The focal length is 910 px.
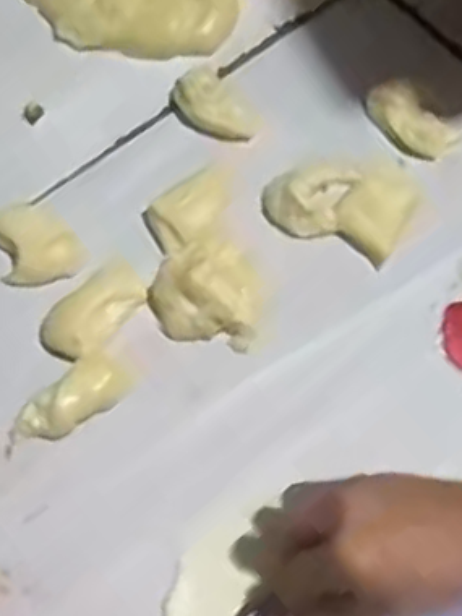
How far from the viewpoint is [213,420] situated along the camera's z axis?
1.730 feet

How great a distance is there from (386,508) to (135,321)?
20.4 centimetres

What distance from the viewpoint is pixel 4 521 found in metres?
0.500

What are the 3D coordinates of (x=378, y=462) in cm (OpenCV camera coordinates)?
(8.5, 9.0, 52.4)

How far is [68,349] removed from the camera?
0.537 meters

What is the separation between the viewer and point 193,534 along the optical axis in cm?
49.8

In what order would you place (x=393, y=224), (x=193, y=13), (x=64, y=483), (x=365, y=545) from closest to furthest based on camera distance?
(x=365, y=545) < (x=64, y=483) < (x=393, y=224) < (x=193, y=13)

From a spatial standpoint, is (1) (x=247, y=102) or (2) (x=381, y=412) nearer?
(2) (x=381, y=412)

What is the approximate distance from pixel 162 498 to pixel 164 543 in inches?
1.00

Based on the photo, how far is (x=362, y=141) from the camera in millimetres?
614

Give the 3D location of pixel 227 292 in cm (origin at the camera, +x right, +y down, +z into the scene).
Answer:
(-0.2, -0.9, 54.7)

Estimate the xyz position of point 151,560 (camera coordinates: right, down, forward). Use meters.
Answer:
(-0.044, 0.139, 0.491)

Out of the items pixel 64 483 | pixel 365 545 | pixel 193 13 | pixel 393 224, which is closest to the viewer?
pixel 365 545

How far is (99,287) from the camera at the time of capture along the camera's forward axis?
1.830 feet

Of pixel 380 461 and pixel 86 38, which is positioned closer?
pixel 380 461

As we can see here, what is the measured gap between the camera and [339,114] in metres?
0.626

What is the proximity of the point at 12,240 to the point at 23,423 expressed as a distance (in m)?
0.124

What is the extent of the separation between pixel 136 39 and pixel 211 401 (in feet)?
0.870

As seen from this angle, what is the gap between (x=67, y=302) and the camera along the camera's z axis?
555mm

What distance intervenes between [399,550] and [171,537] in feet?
0.481

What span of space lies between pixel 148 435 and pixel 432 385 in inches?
6.76

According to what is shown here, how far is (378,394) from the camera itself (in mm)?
540

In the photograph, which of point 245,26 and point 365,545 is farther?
point 245,26
